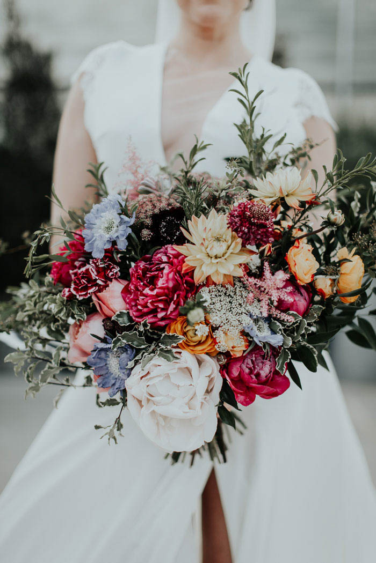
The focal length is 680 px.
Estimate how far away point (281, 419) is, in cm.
122.1
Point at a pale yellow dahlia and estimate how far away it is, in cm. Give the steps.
Pixel: (213, 249)
Endpoints: (193, 215), (231, 281)
Span in pixels = √((231 − 193)² + (281 − 215)²) = 76 px
Physical span ≈ 9.7 cm
Distance from the camera = focal length × physical span ÷ span in pixels = 680 × 9.7 ÷ 76 = 86.8 cm
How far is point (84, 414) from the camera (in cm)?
123.7
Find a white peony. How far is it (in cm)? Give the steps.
Pixel: (175, 400)
Endpoints: (173, 450), (179, 350)
Span in pixels = √((179 − 173)² + (450 − 350)²) = 100 px
Physical span ≈ 13.0 cm
Distance from the camera = focal length × physical span ÷ span in pixels = 680 × 13.0 ÷ 100 = 88.4 cm
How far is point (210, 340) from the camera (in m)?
0.891
